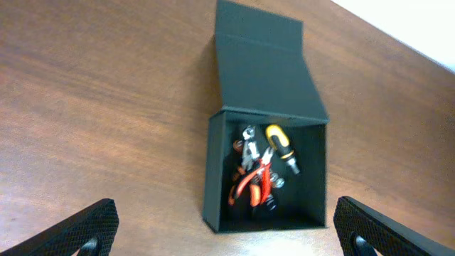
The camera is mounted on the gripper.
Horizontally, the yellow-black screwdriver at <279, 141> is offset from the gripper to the right.
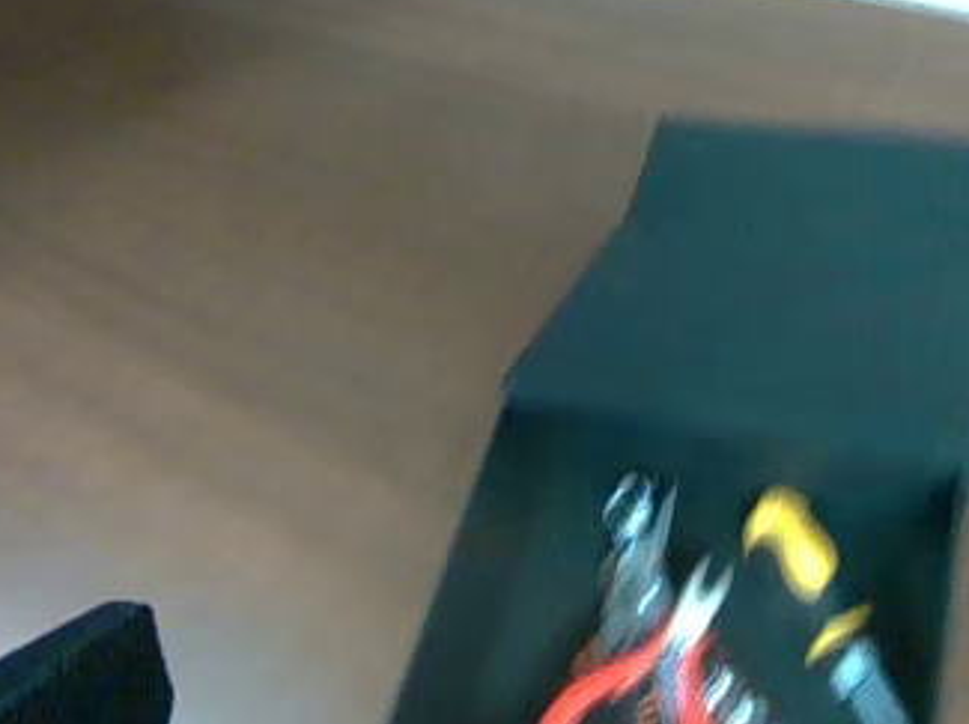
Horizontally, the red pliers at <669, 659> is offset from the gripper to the right.
